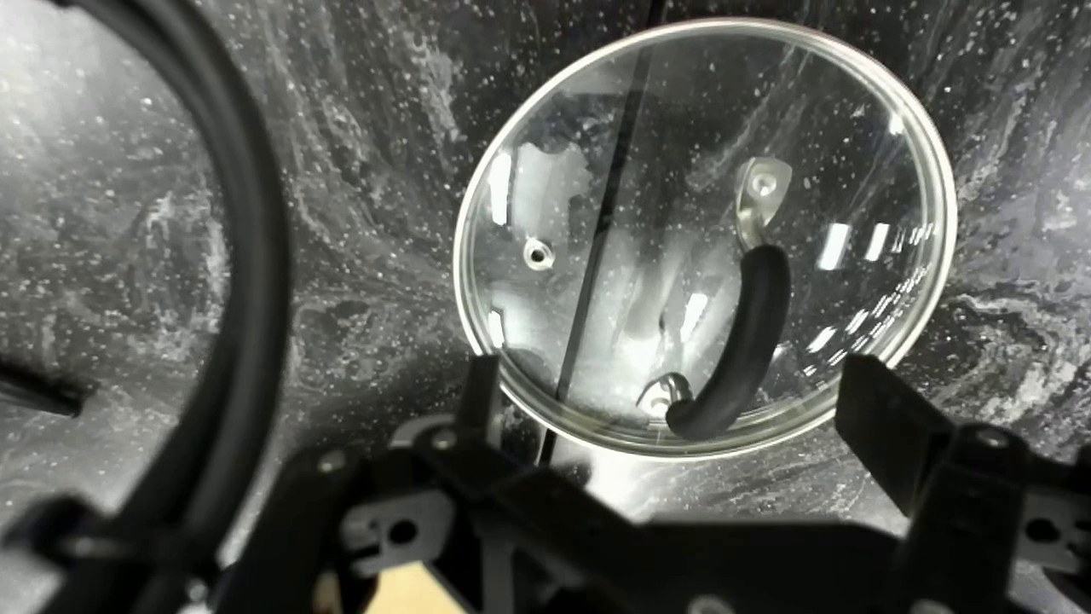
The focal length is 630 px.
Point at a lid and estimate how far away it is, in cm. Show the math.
Pixel: (725, 137)
Edge pixels: (510, 396), (896, 78)
Size in the image = √((896 − 510)² + (396 − 78)²) = 500 px
True size ≈ 17.1 cm
Depth = focal length × true size / size in the image = 630 × 17.1 / 500 = 21.5 cm
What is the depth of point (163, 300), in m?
0.237
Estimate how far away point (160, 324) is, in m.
0.243
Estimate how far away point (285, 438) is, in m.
0.274
